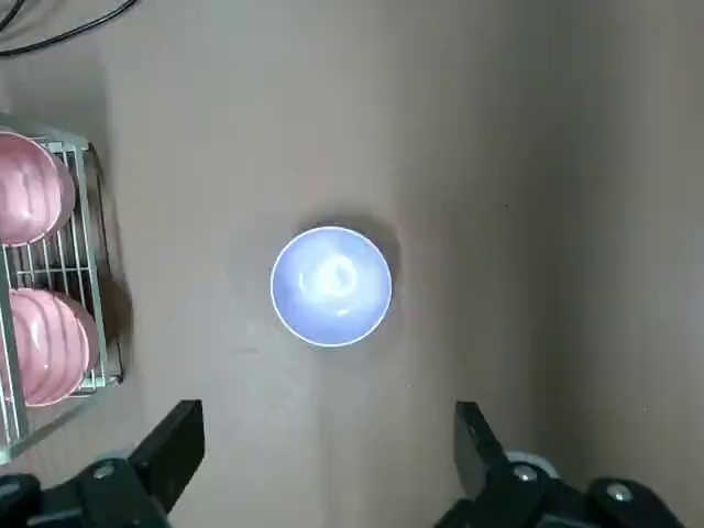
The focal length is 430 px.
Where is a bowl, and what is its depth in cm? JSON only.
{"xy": [331, 275], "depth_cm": 52.1}
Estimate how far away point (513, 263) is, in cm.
52.5
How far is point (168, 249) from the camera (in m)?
0.530
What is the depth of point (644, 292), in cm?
52.6
